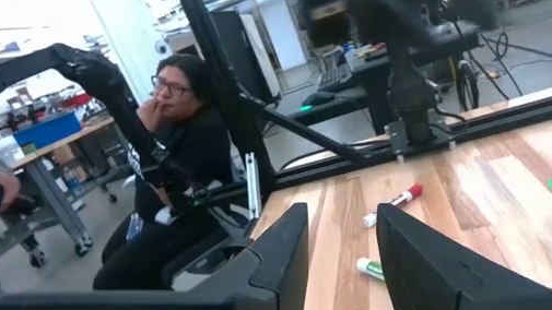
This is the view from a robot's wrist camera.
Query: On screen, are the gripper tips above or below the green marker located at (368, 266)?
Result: The gripper tips appear above the green marker located at (368, 266) in the picture.
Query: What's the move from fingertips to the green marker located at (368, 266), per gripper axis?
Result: Shift 6.8 centimetres right, 24.3 centimetres down and 28.4 centimetres forward.
